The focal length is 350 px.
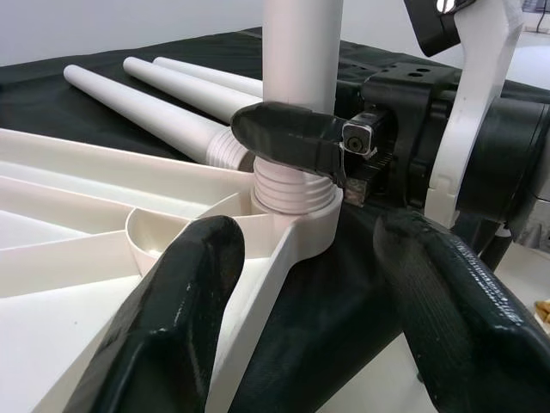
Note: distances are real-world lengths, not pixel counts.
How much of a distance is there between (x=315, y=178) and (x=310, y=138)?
39 mm

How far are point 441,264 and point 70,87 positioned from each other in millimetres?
521

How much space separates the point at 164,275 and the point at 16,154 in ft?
0.97

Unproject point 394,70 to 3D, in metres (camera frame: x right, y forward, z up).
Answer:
(0.049, 0.149, 0.057)

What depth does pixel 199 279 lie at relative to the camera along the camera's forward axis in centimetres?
6.7

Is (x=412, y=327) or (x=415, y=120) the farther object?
(x=415, y=120)

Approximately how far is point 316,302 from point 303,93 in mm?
110

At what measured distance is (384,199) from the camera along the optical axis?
0.15 m

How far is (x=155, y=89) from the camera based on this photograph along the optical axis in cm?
44.2

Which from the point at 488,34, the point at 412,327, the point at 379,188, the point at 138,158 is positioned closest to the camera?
the point at 412,327

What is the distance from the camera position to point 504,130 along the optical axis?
0.383 feet

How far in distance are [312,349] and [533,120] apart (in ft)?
0.44

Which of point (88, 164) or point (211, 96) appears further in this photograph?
point (211, 96)

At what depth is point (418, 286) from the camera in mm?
76

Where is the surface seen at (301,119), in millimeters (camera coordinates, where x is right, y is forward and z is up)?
(9, 148, 35)

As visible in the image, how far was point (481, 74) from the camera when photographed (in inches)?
4.52

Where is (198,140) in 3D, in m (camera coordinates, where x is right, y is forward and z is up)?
(-0.060, 0.256, 0.046)

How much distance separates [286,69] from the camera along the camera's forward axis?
0.15m

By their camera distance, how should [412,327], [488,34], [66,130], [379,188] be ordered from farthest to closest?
[66,130] > [379,188] > [488,34] > [412,327]

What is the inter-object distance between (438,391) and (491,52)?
10.3cm

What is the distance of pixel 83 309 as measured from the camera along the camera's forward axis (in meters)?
0.17

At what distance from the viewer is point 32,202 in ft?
0.76
